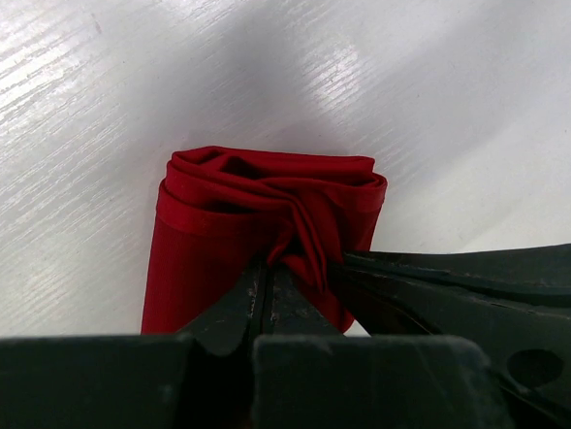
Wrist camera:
Operator: what is distance between point column 419, row 122 and point column 84, row 35
Measure in centimeters. Tell me briefly.
Robot: About 12.1cm.
Operator: Point column 90, row 41 is how far from point column 92, row 134 in centimeters? Tell me briefly.
Robot: Looks like 2.6cm.
Operator: Can you tell how far point column 117, row 132 is from the camera in centimeters? Answer in a sentence.
Robot: The camera is 11.8cm from point column 117, row 132.
Operator: Point column 90, row 41 is it farther from camera than point column 419, row 122? (Y/N)
Robot: N.
Operator: Which is nearer to us in this shot, point column 92, row 134 or point column 448, row 289? Answer in a sentence.
Robot: Point column 448, row 289 is nearer the lens.
Operator: How far from the camera would you say point column 100, row 62 is in centimeters? Tell me briefly.
Robot: Around 10.9cm.
Operator: Depth of point column 84, row 35 from the viewer in centimeters? Answer in a sentence.
Robot: That's 10.6cm.
Operator: Taking depth into account, what's the distance between point column 448, row 289 and point column 117, row 132 in centimeters? Tell me briefly.
Robot: Just about 10.5cm.
